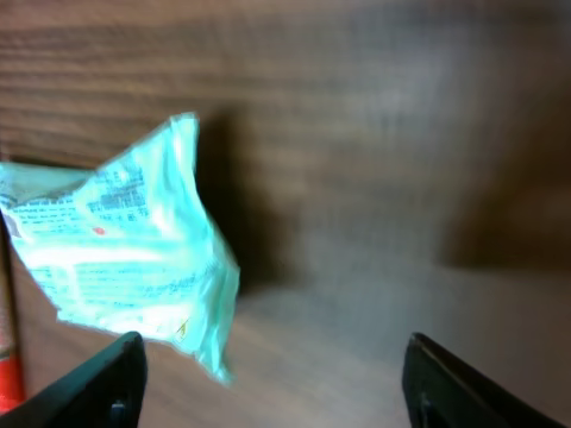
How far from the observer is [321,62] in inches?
4.05

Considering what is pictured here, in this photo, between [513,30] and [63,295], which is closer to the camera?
[513,30]

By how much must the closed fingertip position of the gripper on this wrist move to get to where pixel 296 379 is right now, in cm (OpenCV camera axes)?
(0.8, 3.1, 5.8)

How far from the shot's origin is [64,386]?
0.214ft

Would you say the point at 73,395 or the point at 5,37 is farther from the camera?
the point at 5,37

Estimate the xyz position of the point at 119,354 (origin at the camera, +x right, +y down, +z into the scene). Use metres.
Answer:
(-0.035, 0.029, 0.079)

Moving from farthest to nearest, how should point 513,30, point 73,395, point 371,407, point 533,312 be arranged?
point 371,407
point 533,312
point 513,30
point 73,395

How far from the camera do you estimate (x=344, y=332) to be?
0.440 ft

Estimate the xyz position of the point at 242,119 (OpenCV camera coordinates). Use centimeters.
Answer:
(-1.3, -2.9, 11.9)

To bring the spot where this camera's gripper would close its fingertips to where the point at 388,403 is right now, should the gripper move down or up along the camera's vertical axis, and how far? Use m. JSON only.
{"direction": "down", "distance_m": 0.033}

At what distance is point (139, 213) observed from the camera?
12.1cm

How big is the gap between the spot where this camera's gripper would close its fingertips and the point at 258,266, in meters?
0.047

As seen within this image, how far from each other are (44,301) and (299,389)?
15.4cm

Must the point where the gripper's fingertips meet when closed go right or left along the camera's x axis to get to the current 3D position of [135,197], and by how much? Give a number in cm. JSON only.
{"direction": "left", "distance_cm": 4.4}

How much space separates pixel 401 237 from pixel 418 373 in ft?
0.129

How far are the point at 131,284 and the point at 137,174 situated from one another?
45 millimetres

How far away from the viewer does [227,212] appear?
0.135 meters

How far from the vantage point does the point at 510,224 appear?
0.326ft

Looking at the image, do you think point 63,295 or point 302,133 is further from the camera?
point 63,295

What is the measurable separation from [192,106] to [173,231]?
0.041m

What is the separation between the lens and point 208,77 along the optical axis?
4.65 inches

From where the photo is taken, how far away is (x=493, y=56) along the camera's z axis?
8.7 centimetres

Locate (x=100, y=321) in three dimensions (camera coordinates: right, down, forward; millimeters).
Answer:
(-74, 43, 152)

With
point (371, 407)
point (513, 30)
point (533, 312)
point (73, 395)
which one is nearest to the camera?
point (73, 395)

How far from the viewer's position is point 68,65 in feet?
0.457

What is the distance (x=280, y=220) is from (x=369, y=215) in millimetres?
30

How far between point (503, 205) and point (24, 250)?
0.170m
